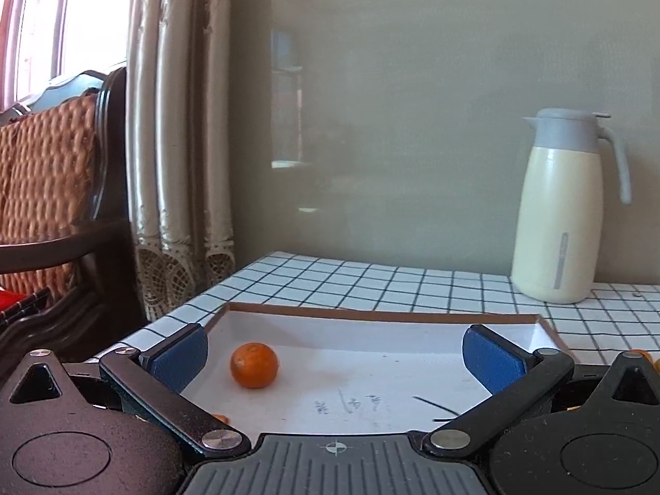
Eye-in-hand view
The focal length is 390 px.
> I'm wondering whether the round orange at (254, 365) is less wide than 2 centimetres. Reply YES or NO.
NO
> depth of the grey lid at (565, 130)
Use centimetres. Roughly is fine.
The grey lid at (565, 130) sits about 44 centimetres away.
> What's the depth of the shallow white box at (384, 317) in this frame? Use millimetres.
It's about 377 millimetres away.
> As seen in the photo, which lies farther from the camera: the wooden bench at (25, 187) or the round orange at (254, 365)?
The wooden bench is deeper.
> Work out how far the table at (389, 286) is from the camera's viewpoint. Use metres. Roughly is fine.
The table at (389, 286) sits about 0.57 metres away.
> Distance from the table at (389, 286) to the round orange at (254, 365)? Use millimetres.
About 305 millimetres apart.
